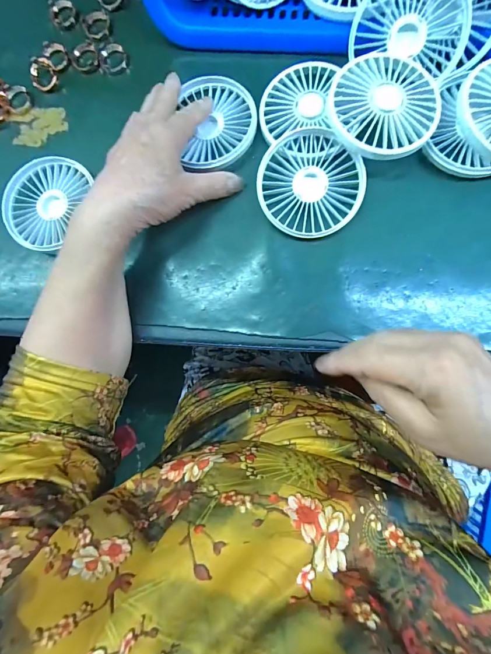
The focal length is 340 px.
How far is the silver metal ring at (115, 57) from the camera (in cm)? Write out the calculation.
Endpoints: (114, 42), (114, 75)
Physical size ≈ 3.2 cm
Size in the image = 75 - 42 = 33 px
Distance from the camera = focal length · physical size / size in the image = 340 · 3.2 / 33 = 33.0 cm
